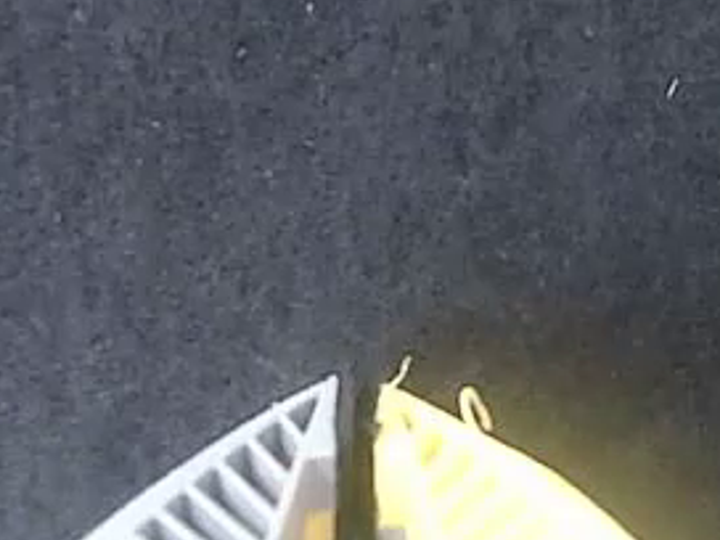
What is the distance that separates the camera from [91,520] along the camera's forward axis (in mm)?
150

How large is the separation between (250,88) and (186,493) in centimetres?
5.4

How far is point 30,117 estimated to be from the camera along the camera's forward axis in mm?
153

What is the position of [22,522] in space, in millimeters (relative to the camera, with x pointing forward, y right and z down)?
(152, -41, 31)

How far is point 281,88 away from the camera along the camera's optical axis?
0.483 feet

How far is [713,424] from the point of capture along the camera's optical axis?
0.135 m

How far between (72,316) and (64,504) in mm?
23

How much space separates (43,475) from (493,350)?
5.7cm

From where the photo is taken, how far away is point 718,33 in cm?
13.8

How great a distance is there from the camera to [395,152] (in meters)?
0.144

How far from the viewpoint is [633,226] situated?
138mm

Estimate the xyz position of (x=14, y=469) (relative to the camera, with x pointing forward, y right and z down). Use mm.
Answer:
(152, -42, 24)

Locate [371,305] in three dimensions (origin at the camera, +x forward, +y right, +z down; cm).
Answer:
(14.3, 0.1, 0.4)

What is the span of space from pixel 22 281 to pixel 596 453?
73 mm

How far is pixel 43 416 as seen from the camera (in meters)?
0.152

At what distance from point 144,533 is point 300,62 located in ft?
0.203

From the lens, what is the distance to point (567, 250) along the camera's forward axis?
0.139m

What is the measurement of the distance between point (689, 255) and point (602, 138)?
0.056 ft
